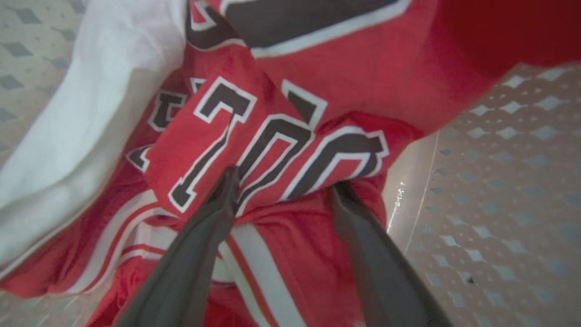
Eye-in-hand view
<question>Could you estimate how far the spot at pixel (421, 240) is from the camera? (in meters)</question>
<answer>0.129 meters.</answer>
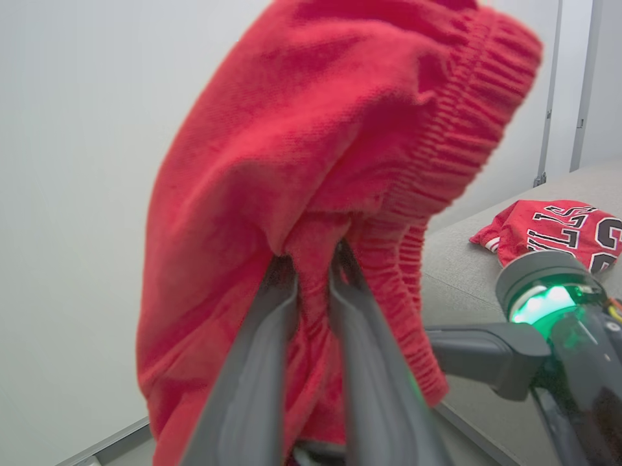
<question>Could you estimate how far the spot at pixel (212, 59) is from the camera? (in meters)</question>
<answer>0.554 meters.</answer>
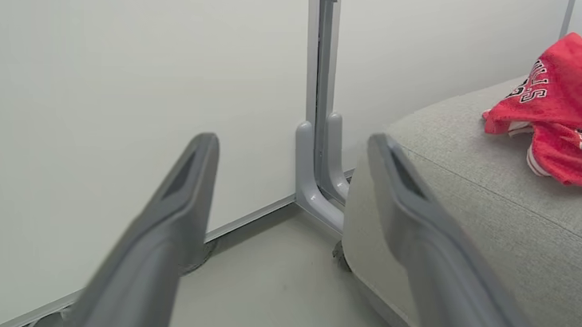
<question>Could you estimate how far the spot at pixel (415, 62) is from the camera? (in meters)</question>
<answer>0.903 meters.</answer>
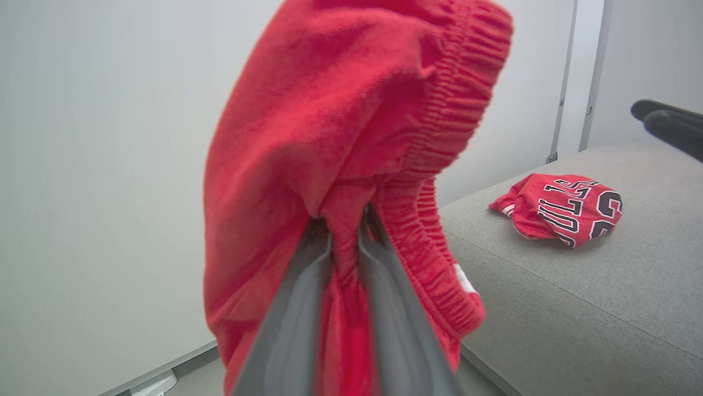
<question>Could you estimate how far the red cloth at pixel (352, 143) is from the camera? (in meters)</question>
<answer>0.078 meters.</answer>
